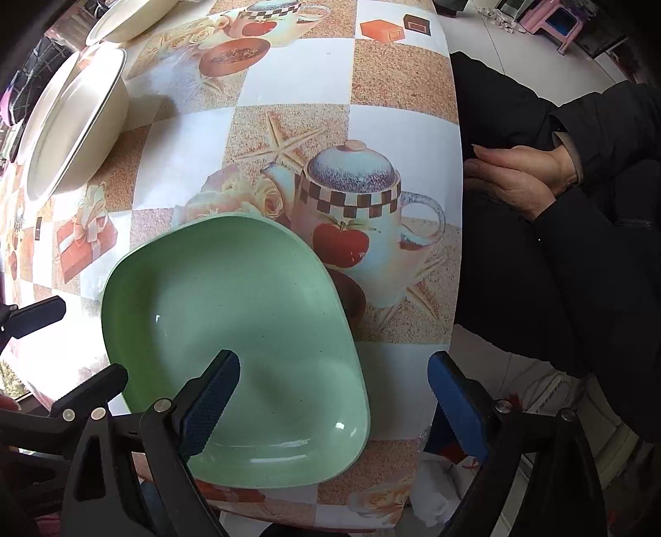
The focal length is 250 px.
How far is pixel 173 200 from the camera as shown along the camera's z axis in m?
0.130

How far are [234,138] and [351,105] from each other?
0.073 m

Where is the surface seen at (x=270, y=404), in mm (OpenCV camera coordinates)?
(-36, 73, 135)

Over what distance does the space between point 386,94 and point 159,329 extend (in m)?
0.205

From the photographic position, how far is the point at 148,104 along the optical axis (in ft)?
0.404

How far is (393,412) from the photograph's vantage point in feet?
0.459

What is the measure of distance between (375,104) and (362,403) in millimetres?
173

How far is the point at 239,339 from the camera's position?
13.2 cm

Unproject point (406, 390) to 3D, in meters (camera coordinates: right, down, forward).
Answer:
(0.045, 0.066, 0.139)

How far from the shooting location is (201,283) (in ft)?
0.423

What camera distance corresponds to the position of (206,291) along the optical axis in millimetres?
129

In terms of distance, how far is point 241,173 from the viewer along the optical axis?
5.09 inches

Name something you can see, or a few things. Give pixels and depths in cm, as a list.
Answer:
- green plate (231, 313): 13.1 cm

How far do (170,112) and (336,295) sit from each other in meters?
0.174

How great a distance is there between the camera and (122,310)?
4.66 inches
